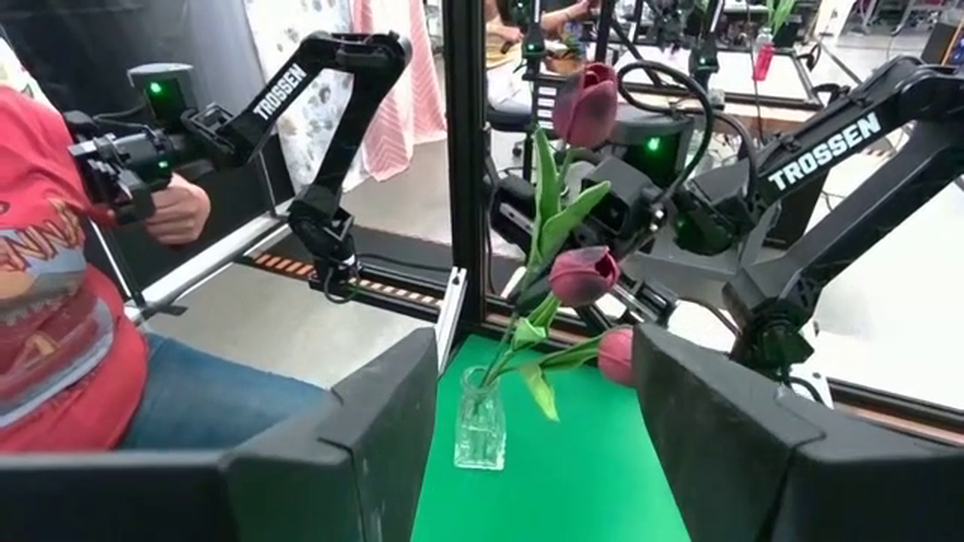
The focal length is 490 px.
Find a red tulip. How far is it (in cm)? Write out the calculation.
Position in the image: (588, 97)
Edge pixels: (578, 145), (594, 63)
Apparent size = √((594 − 578)² + (145 − 63)²) = 84 px
True size ≈ 4.0 cm
Distance from the camera = focal length × true size / apparent size = 490 × 4.0 / 84 = 23.3 cm
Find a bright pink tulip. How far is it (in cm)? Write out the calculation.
Position in the image: (618, 339)
Edge pixels: (614, 329), (616, 381)
Apparent size = √((616 − 614)² + (381 − 329)²) = 52 px
True size ≈ 3.1 cm
Distance from the camera = focal length × true size / apparent size = 490 × 3.1 / 52 = 29.2 cm
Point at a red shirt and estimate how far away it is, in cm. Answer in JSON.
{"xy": [79, 401], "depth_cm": 55.6}
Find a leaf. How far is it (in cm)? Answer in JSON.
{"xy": [530, 375], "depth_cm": 37.0}
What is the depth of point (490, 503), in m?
0.486
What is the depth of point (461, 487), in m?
0.502
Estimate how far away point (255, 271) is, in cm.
230.7
